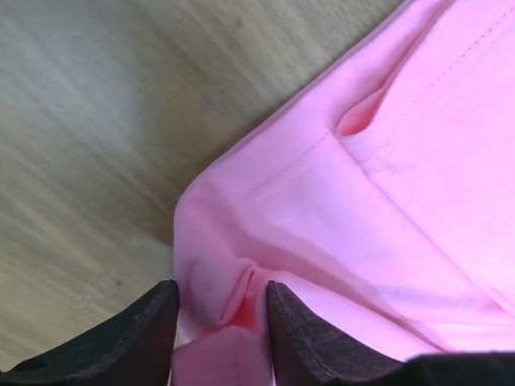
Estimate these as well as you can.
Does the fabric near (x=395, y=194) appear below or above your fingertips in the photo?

above

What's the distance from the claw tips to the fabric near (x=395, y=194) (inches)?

3.1 inches

